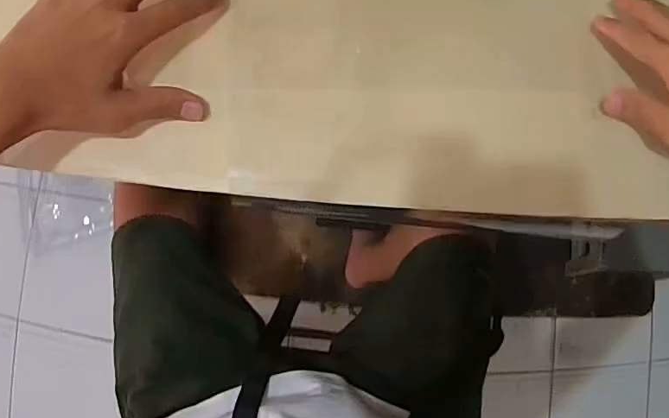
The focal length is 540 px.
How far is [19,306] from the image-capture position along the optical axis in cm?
108.9

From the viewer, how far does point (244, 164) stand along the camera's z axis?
1.064ft

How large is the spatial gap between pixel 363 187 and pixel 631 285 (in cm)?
124.0

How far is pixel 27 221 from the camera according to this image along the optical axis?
108.8cm

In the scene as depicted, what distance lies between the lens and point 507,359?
1226 millimetres

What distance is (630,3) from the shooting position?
0.345m

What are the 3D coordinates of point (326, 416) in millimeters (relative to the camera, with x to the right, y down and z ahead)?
(-7, 194, 474)

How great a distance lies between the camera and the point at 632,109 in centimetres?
33.6

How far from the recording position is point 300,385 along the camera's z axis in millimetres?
513

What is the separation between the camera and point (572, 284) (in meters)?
1.241

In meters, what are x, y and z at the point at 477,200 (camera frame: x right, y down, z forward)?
(0.092, -0.004, 0.338)

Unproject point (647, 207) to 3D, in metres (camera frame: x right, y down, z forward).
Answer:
(0.235, 0.006, 0.356)

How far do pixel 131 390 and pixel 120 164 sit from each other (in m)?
0.325

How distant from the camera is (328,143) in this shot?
0.332 m

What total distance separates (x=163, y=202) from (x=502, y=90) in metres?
0.407

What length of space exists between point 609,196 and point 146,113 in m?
0.319
